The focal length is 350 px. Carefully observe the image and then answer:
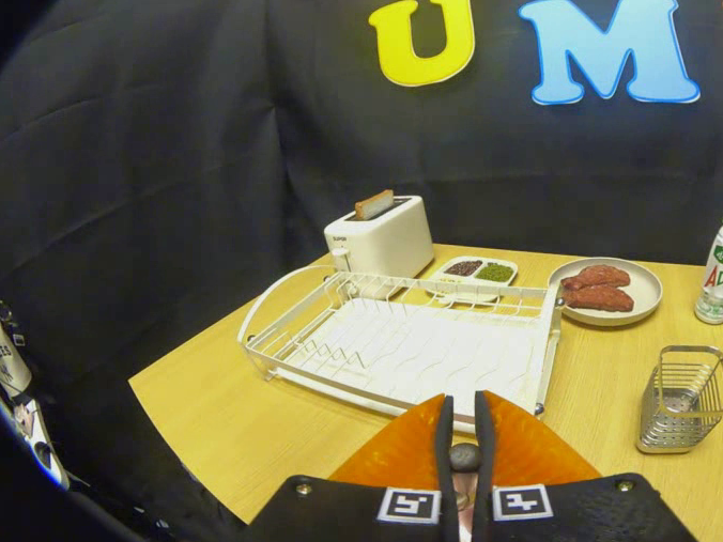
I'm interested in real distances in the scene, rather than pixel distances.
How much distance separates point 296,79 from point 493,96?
62.7 centimetres

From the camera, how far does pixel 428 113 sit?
2.422 feet

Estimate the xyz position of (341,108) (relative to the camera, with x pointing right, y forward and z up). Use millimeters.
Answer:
(-85, 885, 509)

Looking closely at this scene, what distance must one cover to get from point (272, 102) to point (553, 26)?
2.733 ft

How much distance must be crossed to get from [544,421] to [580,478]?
299 millimetres

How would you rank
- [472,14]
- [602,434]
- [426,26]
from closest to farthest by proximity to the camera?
[602,434] → [472,14] → [426,26]

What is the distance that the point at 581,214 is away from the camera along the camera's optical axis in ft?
1.998

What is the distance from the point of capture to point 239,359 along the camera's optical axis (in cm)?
58.9

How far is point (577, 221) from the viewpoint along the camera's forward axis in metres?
0.623

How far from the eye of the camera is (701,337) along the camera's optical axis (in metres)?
0.302

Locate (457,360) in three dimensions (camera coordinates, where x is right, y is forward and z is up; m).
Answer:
(0.122, 0.441, -0.139)

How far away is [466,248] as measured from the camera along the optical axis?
0.808m

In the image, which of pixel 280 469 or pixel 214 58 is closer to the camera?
pixel 280 469

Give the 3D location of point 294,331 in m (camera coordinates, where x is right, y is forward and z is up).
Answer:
(-0.125, 0.619, -0.123)

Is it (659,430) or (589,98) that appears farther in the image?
(589,98)

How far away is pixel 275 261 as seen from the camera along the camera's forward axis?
1118 mm

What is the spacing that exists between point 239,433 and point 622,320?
0.562 metres

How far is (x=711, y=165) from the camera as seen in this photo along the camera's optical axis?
368 millimetres

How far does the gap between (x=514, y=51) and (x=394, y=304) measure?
0.637 metres

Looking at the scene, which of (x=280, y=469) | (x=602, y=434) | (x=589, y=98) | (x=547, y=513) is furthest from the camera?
(x=589, y=98)

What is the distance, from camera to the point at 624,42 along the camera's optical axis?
14.82 inches

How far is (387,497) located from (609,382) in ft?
1.260

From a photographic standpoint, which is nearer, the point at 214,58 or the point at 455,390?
the point at 455,390
